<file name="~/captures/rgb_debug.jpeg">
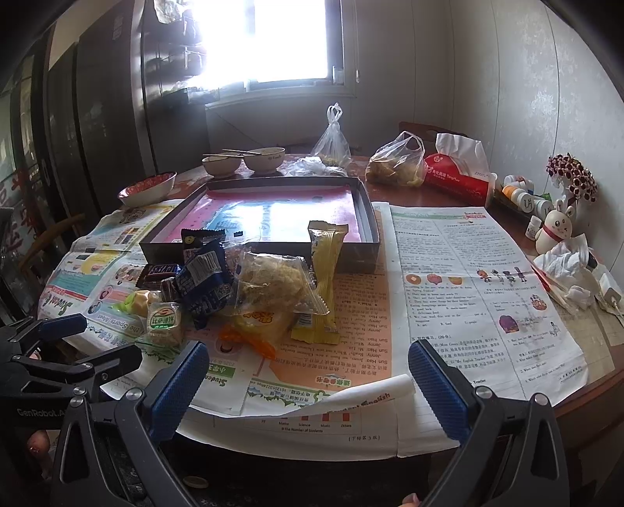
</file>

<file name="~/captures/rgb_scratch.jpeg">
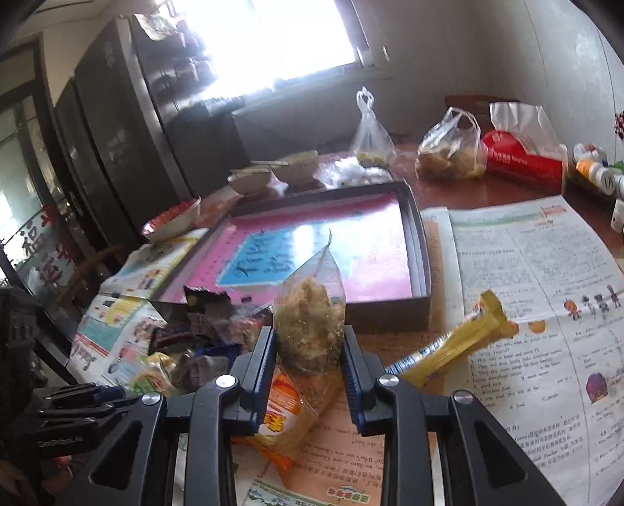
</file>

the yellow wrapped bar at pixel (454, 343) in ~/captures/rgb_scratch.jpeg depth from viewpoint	4.9 inches
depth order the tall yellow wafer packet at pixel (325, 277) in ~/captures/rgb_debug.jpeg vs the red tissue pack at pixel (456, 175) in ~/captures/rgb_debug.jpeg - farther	the red tissue pack
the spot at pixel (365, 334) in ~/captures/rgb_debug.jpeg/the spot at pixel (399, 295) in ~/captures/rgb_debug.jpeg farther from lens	the spot at pixel (399, 295) in ~/captures/rgb_debug.jpeg
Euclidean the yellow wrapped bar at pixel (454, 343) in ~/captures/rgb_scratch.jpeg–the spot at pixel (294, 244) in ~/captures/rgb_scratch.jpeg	9.2 inches
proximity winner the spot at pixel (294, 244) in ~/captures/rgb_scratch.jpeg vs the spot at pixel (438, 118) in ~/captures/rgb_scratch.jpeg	the spot at pixel (294, 244) in ~/captures/rgb_scratch.jpeg
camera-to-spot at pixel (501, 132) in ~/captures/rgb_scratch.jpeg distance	13.1 inches
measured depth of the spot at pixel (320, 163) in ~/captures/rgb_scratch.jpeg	26.8 inches
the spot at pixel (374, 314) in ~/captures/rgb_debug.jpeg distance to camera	8.6 inches
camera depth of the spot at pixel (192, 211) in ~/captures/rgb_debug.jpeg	15.0 inches
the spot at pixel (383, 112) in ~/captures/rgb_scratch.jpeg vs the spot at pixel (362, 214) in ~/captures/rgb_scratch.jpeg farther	the spot at pixel (383, 112) in ~/captures/rgb_scratch.jpeg
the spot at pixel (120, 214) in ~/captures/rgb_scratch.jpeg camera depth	42.9 inches
